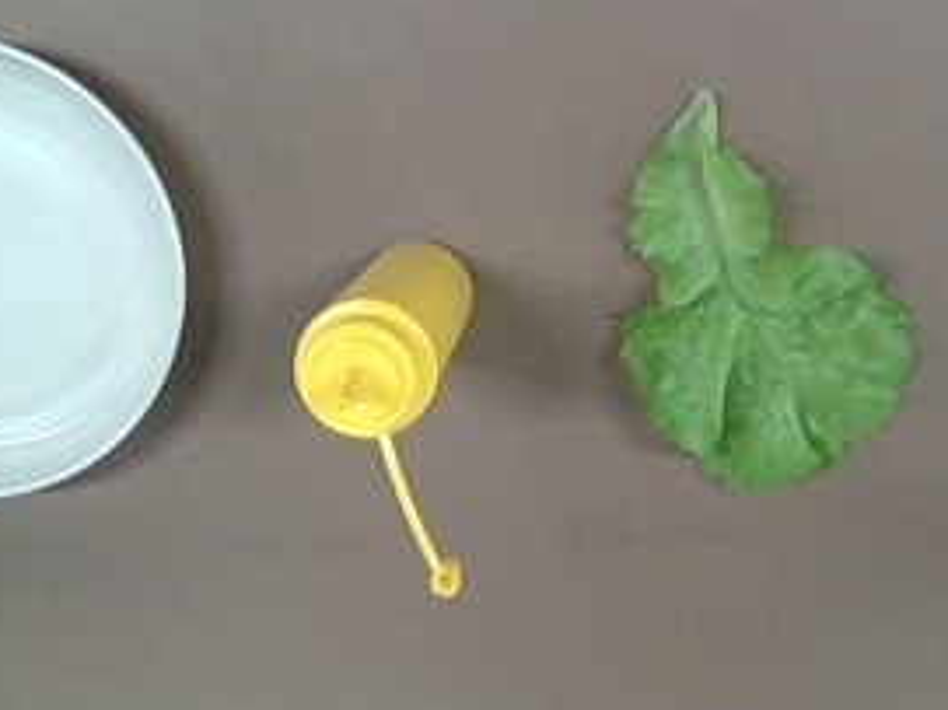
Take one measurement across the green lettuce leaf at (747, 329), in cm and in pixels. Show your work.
Real span ≈ 14.0 cm
Opposite edges: (634, 206), (852, 443)
Span in pixels = √((852 − 634)² + (443 − 206)²) = 322 px
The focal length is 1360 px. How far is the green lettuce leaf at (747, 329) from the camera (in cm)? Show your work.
Distance from the camera = focal length × real span / span in pixels = 1360 × 14.0 / 322 = 59.1 cm
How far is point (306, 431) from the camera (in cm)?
59.9
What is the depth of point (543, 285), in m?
0.59
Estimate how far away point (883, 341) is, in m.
0.58
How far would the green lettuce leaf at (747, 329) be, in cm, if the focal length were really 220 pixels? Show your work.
Distance from the camera = focal length × real span / span in pixels = 220 × 14.0 / 322 = 9.6 cm
